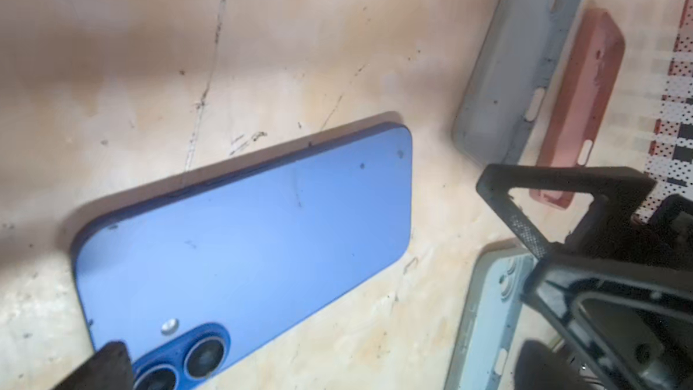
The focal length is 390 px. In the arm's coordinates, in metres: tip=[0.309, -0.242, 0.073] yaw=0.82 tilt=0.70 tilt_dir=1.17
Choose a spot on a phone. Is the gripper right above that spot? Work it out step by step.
Phone: at (204, 268)
Going straight down, the gripper lands at: (213, 261)
Gap right in the picture ≈ -0.004 m
Gap up in the picture ≈ -0.002 m
Picture right, in the arm's axes = (cos(yaw), sin(yaw)) = (cos(0.82), sin(0.82)) = (0.682, 0.731)
Picture up, in the arm's axes = (-sin(yaw), cos(yaw)) = (-0.731, 0.682)
Move = gap right × picture right + gap up × picture up = -0.004 × (0.682, 0.731) + (-0.002) × (-0.731, 0.682) = (-0.001, -0.004) m
Target = tip + move = (0.309, -0.242) + (-0.001, -0.004) = (0.308, -0.246) m
Length of the move = √((-0.001)² + (-0.004)²) = 0.004 m
Lined up (within 0.02 m)? 0.004 < 0.02, so yes
